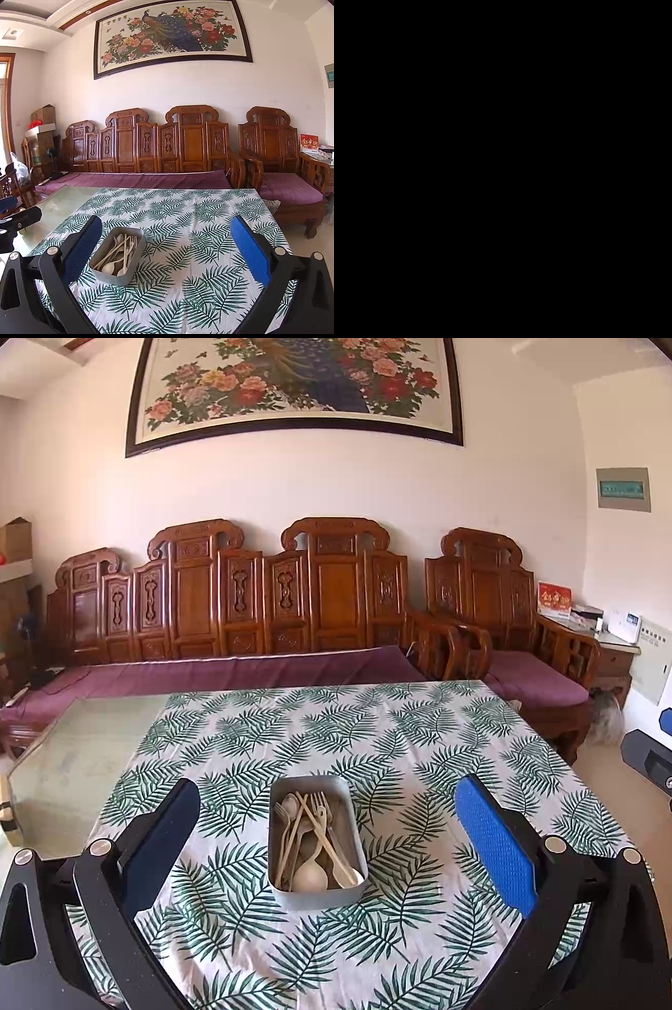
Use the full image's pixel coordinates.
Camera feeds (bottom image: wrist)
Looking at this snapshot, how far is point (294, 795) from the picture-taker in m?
0.489

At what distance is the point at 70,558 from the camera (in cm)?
127.4

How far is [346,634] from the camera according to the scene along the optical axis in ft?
5.001

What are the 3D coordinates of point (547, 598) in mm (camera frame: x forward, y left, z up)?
(1572, -1270, 470)

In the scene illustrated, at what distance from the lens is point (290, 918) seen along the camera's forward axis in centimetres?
30.5

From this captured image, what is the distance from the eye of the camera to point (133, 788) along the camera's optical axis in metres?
0.496

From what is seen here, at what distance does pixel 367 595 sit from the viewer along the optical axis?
4.931ft

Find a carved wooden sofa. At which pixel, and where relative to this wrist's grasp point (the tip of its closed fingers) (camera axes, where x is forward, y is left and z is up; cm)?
(278, 628), offset (135.9, 27.2, 26.0)

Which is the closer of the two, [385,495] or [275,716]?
[275,716]

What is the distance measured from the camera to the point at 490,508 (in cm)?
145.2

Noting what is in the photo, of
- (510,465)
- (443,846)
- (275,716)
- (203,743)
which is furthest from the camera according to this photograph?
(510,465)

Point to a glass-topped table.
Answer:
(71, 752)

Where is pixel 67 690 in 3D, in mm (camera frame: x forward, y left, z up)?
(1104, 1270, -60)

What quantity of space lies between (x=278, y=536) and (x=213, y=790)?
50.59 inches

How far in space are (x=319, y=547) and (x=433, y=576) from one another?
0.587 metres

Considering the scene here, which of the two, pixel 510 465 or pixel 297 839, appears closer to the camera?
pixel 297 839

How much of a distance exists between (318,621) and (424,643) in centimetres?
51.9

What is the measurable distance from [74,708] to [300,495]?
133.3 centimetres

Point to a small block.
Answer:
(9, 806)

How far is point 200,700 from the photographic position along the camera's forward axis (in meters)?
0.825

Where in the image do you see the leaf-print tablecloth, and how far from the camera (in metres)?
[381, 742], 0.668 metres

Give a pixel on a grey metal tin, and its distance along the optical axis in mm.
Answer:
(316,894), 301 mm
